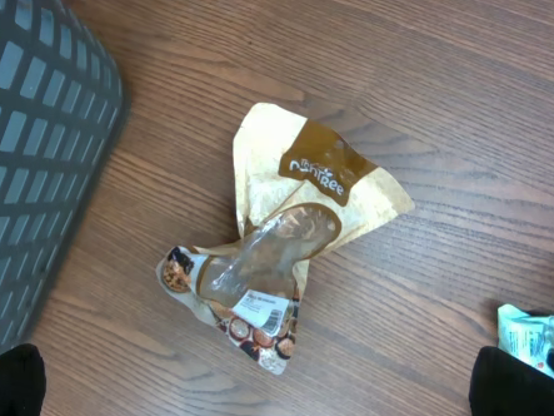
Tell me the gap between the fingertips and the packet at column 317, row 197. Give it in cm.
about 24.3 centimeters
